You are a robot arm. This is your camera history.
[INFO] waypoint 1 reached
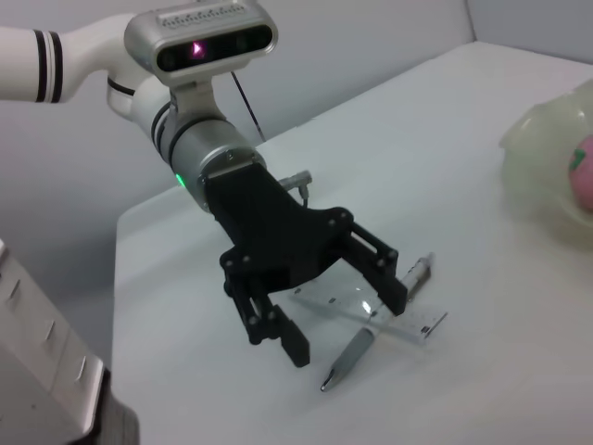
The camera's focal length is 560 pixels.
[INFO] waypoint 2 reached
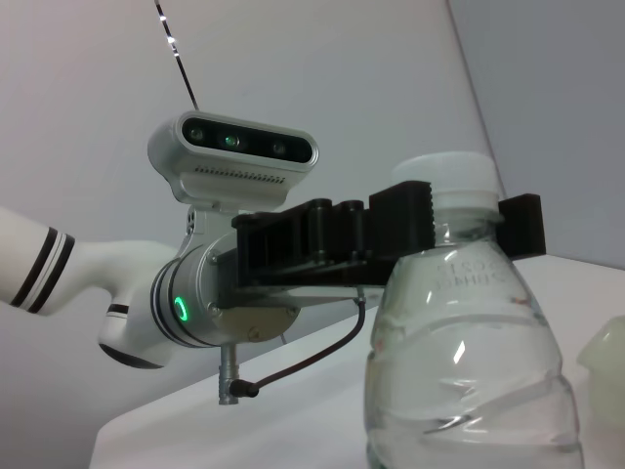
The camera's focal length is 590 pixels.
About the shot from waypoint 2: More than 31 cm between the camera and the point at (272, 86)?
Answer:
Yes.
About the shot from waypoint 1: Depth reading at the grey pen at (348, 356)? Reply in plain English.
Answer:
Along the camera's viewing axis, the grey pen at (348, 356) is 39.5 cm out.
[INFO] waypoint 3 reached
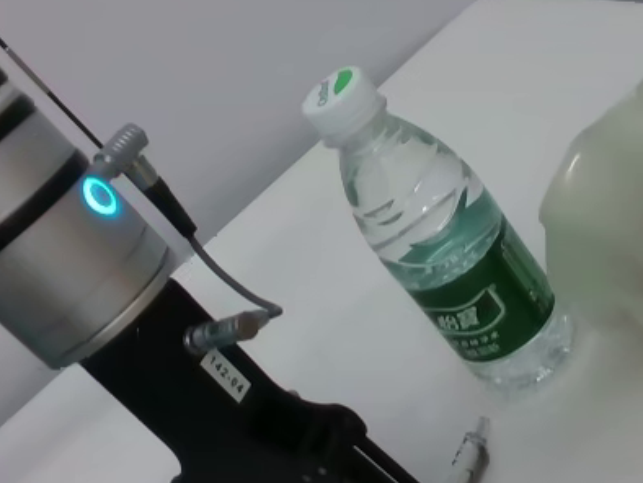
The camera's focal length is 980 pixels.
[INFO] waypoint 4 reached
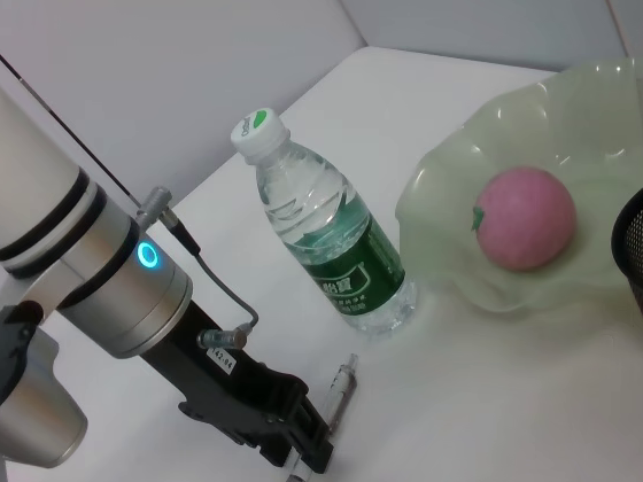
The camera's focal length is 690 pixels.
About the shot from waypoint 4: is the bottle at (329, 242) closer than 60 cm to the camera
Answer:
Yes.
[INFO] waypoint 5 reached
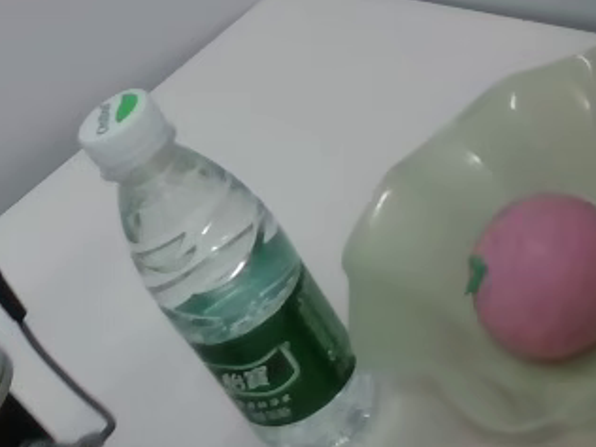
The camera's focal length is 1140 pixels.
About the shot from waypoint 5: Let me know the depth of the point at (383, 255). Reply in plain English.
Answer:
The point at (383, 255) sits 50.7 cm from the camera.
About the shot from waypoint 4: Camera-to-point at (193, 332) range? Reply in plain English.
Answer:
The point at (193, 332) lies at roughly 35.9 cm from the camera.
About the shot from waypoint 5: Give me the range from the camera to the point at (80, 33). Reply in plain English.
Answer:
The point at (80, 33) has a depth from the camera of 86.8 cm.
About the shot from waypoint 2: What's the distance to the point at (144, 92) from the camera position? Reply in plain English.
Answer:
Measured from the camera, the point at (144, 92) is 73.7 cm away.
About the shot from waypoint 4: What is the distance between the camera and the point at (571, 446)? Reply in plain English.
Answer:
The photo places the point at (571, 446) at a depth of 36.2 cm.
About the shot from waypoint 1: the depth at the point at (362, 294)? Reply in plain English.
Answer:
Seen from the camera, the point at (362, 294) lies at a depth of 45.1 cm.
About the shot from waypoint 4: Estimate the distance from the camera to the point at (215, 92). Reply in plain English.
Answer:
The depth at the point at (215, 92) is 86.1 cm.
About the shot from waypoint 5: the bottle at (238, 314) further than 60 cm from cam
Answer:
No.
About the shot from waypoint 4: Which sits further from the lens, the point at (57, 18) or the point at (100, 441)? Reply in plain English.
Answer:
Depth comparison of the point at (100, 441) and the point at (57, 18): the farther is the point at (57, 18).
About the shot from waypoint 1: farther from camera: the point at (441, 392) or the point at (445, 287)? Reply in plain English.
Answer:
Of the point at (441, 392) and the point at (445, 287), the one with the larger depth is the point at (445, 287).
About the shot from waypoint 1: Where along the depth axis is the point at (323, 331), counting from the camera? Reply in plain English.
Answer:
From the lens, the point at (323, 331) is about 43.9 cm away.
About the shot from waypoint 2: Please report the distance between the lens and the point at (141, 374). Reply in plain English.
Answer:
In camera coordinates, the point at (141, 374) has a depth of 74.7 cm.
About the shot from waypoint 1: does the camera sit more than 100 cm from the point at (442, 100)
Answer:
No.
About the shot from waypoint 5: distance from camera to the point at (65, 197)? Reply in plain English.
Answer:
The distance from the camera to the point at (65, 197) comes out to 83.2 cm.
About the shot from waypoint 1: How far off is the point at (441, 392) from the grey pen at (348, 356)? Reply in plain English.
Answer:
The 3D distance between the grey pen at (348, 356) and the point at (441, 392) comes to 7.0 cm.
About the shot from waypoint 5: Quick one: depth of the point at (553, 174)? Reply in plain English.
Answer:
Seen from the camera, the point at (553, 174) lies at a depth of 53.6 cm.
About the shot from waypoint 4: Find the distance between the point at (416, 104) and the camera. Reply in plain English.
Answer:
Along the camera's viewing axis, the point at (416, 104) is 71.1 cm out.
